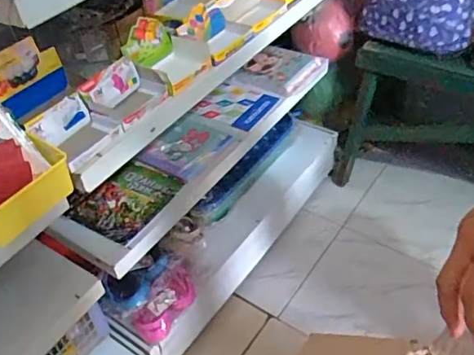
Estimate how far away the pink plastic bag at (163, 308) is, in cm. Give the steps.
Edge pixels: (189, 271), (139, 336)
True size ≈ 18.7 cm
Size in pixels = √((189 − 139)² + (336 − 271)²) = 82 px
Focal length ≈ 490 px
Depth = focal length × true size / size in pixels = 490 × 18.7 / 82 = 111.7 cm
